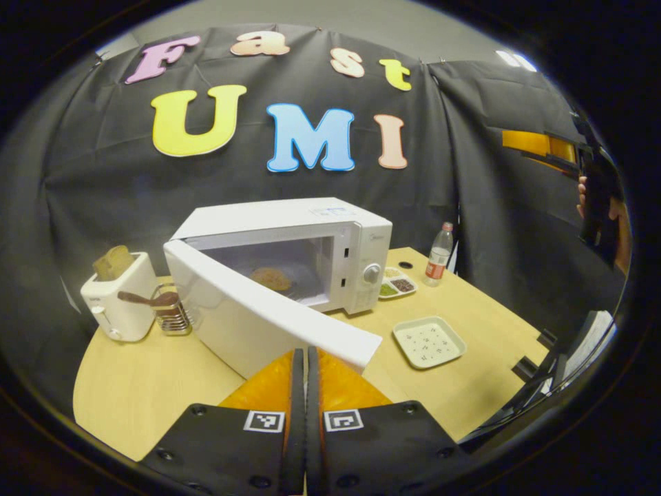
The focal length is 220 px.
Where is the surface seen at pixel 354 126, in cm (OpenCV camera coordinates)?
(11.6, -56.2, 77.0)

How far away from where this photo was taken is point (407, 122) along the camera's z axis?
2.813 ft

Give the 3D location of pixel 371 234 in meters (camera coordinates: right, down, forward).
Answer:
(0.084, -0.031, 0.442)

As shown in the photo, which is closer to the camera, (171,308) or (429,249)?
(171,308)

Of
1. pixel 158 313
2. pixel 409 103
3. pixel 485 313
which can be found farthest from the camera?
pixel 409 103

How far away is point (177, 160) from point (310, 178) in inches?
19.18

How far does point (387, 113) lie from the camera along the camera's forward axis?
2.635 ft

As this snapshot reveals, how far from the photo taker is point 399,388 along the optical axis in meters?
0.327

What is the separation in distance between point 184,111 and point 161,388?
883mm

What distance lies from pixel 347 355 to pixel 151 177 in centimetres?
77.7

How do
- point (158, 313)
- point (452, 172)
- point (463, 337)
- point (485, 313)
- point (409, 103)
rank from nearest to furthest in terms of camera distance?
point (158, 313) → point (463, 337) → point (485, 313) → point (409, 103) → point (452, 172)

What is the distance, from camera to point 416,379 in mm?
344

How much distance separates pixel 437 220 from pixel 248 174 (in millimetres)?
981

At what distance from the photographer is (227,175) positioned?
0.642 metres

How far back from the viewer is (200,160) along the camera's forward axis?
57.2 centimetres

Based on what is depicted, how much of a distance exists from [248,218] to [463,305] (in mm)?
673

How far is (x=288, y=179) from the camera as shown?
29.46 inches

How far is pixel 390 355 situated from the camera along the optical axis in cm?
41.9

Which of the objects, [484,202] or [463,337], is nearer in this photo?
[463,337]

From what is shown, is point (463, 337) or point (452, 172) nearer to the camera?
point (463, 337)

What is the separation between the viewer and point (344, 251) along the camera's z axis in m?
0.475

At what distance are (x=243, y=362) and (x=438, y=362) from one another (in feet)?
1.292

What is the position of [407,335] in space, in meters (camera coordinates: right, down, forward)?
(0.196, 0.238, 0.477)
